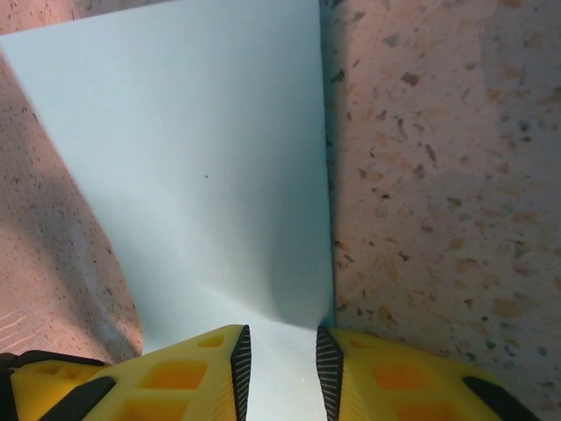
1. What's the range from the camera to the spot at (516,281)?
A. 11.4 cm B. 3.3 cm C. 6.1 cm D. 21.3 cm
C
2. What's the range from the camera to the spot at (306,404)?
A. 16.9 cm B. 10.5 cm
B
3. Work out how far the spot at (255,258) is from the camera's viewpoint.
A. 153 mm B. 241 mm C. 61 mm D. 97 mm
D
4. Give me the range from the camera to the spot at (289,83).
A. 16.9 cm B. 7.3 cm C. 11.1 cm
B
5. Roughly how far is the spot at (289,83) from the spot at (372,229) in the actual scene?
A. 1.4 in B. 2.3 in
A
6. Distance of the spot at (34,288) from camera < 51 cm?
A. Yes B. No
A
